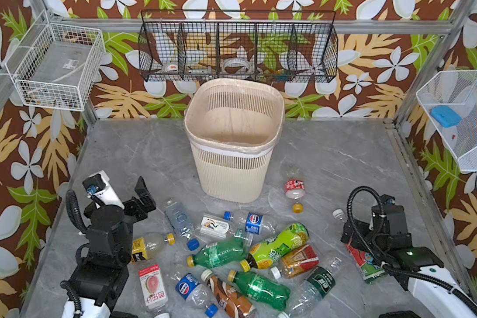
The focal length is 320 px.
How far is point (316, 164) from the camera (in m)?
1.099
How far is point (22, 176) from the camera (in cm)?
84.9
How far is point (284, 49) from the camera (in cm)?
98.4
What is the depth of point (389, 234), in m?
0.654
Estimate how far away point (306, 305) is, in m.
0.773
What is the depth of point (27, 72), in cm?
81.2
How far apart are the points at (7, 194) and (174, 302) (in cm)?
49.7
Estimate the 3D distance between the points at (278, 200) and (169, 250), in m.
0.363
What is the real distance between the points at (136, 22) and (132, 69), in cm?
18.7
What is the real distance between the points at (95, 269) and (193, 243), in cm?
35.0
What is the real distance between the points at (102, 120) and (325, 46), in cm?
85.5
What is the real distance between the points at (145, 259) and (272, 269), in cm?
34.0
